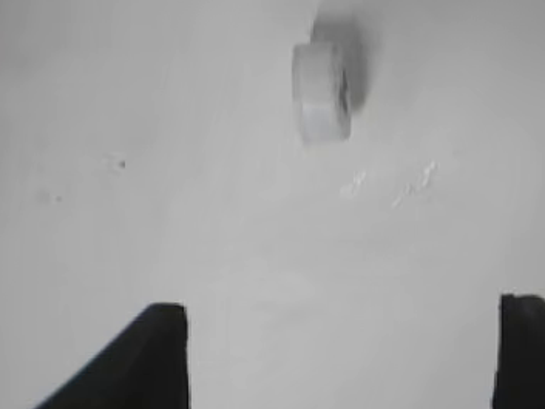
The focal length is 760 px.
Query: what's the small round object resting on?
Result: a pale, marked surface
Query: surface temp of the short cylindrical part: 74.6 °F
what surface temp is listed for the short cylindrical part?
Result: Its listed surface temp is 74.6 °F.
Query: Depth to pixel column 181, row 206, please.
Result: approx. 26.1 cm
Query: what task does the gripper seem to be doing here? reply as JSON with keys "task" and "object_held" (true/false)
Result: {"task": "approaching a small whitish cylindrical object, likely to pick it up", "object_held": false}
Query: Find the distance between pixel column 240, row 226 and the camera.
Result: approx. 25.9 cm
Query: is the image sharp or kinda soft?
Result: It's fairly soft and blurry, with little fine detail.
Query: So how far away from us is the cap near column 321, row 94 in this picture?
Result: approx. 20.6 cm
